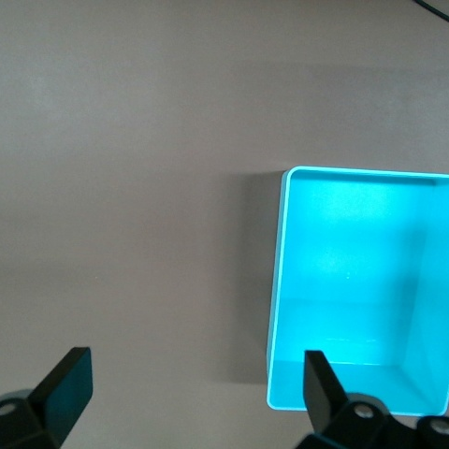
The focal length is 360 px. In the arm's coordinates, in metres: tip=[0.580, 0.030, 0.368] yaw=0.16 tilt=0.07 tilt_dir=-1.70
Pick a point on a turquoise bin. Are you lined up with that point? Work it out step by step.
Turquoise bin: pixel (379, 247)
Where the gripper would land: (219, 224)
Gap right in the image ≈ 0.225 m
Gap up in the image ≈ -0.036 m
Image right, in the arm's axes = (cos(yaw), sin(yaw)) = (cos(0.16), sin(0.16)) = (0.987, 0.159)
Image up, in the arm's axes = (-sin(yaw), cos(yaw)) = (-0.159, 0.987)
Move = gap right * image right + gap up * image up = 0.225 * (0.987, 0.159) + (-0.036) * (-0.159, 0.987) = (0.228, 0.000) m
New position = tip + move = (0.580, 0.030) + (0.228, 0.000) = (0.808, 0.030) m
Distance to move = sqrt(0.228^2 + 0.000^2) = 0.228 m
Lined up (within 0.02 m)? 0.228 >= 0.02, so no
